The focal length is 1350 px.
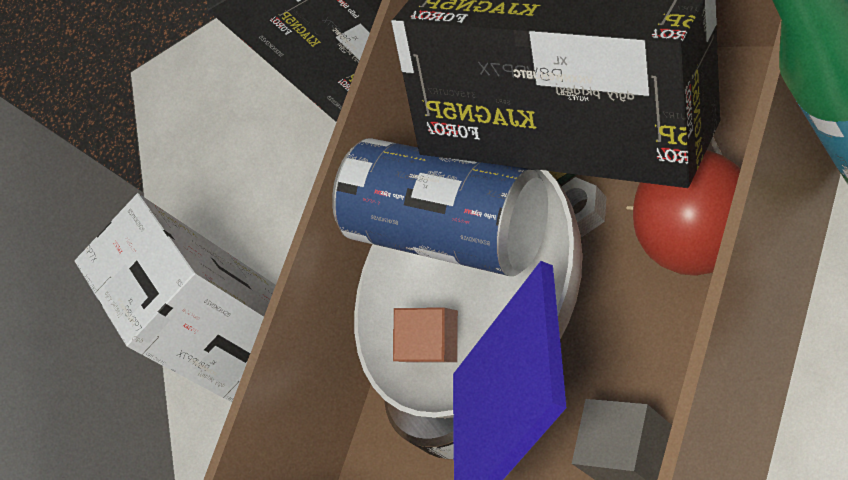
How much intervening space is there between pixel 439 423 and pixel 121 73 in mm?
2179

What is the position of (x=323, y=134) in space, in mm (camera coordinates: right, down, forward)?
(-81, -85, 1082)

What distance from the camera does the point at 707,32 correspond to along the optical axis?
0.749 metres

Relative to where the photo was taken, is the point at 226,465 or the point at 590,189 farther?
the point at 590,189

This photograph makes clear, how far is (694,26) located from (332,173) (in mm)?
276

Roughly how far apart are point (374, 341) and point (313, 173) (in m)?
0.230

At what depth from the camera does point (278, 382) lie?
34.09 inches

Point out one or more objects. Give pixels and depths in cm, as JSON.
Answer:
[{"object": "block", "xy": [620, 441], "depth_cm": 77.9}, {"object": "box", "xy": [564, 84], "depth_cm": 75.1}]

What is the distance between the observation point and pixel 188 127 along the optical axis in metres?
1.174

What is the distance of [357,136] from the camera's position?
2.987ft

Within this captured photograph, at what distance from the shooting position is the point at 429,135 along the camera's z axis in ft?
2.685

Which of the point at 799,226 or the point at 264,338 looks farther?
the point at 264,338

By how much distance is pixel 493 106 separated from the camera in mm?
783

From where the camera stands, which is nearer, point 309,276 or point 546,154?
point 546,154

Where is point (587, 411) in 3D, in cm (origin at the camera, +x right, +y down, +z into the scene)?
(9.7, 10.2, 79.8)

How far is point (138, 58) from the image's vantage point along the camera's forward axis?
2.871 m

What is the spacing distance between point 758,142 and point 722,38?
0.638 feet

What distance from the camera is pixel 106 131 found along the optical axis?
9.252 feet
